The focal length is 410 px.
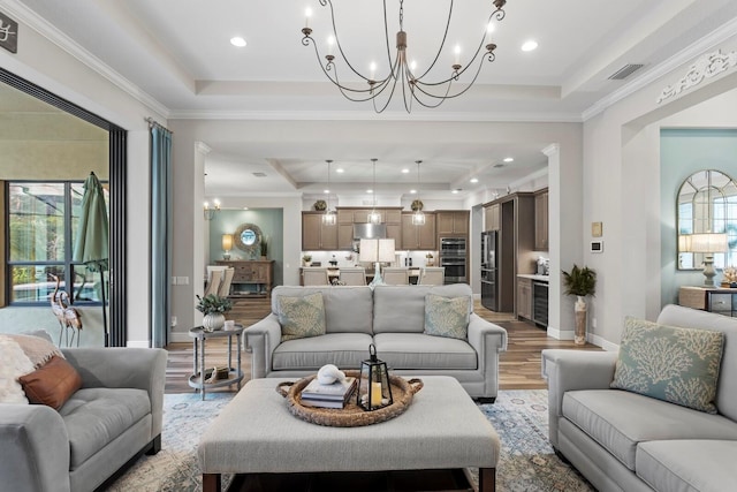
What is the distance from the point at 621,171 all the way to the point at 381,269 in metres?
3.48

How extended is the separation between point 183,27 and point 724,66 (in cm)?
461

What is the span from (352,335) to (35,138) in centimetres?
468

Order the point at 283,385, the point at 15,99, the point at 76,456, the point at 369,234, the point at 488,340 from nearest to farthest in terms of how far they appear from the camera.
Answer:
the point at 76,456 → the point at 283,385 → the point at 488,340 → the point at 15,99 → the point at 369,234

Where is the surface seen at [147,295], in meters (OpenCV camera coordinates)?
(-2.64, 0.59, 4.90)

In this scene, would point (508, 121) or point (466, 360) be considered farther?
point (508, 121)

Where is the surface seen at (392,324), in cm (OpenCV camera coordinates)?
(22, 72, 377)

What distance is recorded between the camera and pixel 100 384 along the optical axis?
7.79ft

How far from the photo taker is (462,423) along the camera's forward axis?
1.90 metres

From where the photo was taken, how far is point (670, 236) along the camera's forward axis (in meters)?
4.85

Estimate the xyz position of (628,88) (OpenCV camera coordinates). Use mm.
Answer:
(2879, -1749, 4543)

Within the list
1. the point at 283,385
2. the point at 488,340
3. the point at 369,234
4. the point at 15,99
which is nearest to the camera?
the point at 283,385

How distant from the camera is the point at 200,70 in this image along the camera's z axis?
457 cm

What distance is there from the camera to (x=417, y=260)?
37.3ft

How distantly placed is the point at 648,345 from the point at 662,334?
88 millimetres

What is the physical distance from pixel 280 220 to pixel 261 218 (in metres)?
0.56

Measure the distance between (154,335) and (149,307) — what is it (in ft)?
1.17

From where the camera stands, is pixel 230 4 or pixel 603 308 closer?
pixel 230 4

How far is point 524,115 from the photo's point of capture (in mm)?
5500

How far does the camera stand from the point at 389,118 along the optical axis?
545cm

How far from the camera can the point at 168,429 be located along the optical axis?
112 inches

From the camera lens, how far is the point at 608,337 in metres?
5.01

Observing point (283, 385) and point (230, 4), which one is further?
point (230, 4)
